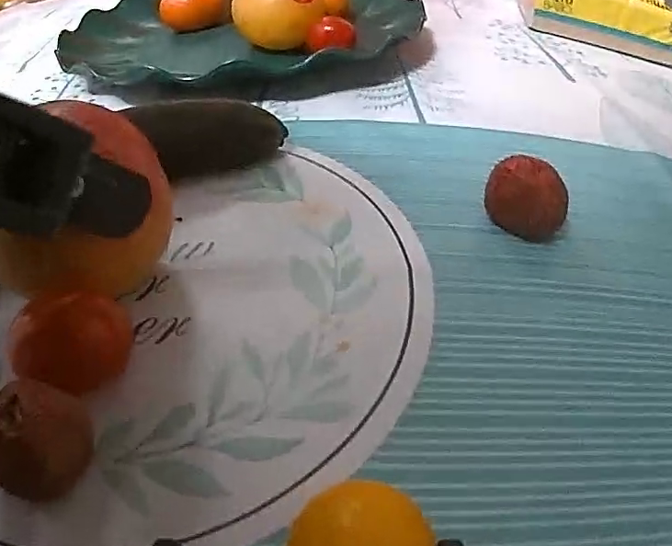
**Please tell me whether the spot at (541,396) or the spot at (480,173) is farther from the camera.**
the spot at (480,173)

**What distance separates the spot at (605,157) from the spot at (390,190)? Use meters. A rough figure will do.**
approximately 0.13 m

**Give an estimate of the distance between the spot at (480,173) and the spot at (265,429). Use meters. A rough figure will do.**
approximately 0.16 m

